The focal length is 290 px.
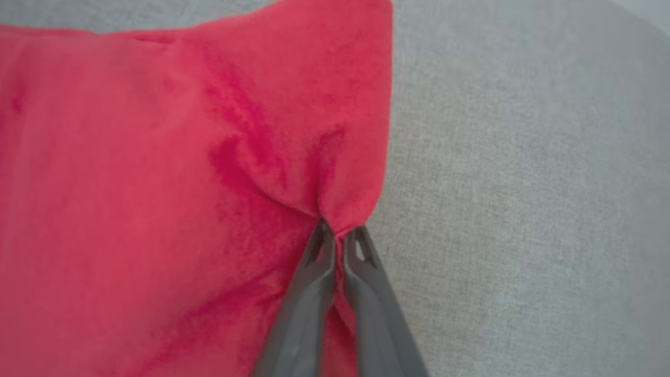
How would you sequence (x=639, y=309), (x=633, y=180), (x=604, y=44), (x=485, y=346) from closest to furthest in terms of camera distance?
1. (x=485, y=346)
2. (x=639, y=309)
3. (x=633, y=180)
4. (x=604, y=44)

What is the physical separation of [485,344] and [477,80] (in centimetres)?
15.7

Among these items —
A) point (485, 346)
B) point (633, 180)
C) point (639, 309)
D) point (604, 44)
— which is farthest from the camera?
point (604, 44)

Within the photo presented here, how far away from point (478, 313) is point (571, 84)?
0.174 metres

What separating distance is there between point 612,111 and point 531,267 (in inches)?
5.58

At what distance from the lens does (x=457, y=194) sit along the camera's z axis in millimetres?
160

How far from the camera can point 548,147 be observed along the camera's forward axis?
0.179 m

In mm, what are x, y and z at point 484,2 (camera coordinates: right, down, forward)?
(104, -130, 206)

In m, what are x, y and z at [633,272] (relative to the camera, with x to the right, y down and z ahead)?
(0.196, 0.054, 0.169)

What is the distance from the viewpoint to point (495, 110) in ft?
0.586

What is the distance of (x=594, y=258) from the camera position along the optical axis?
166 mm

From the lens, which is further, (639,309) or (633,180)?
(633,180)

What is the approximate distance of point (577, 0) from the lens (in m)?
0.232

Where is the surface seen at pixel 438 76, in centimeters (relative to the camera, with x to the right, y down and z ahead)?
(6.3, -6.8, 17.9)

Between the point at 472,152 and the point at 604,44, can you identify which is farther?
the point at 604,44

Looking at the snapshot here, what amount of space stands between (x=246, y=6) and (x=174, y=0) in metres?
0.038

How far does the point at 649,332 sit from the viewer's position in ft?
0.529

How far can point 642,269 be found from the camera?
0.171 metres

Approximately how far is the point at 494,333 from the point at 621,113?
7.61 inches

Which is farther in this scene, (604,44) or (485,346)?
(604,44)

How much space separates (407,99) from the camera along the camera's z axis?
0.561 ft

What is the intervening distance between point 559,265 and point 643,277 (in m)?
0.072

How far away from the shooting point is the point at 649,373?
15.5 cm
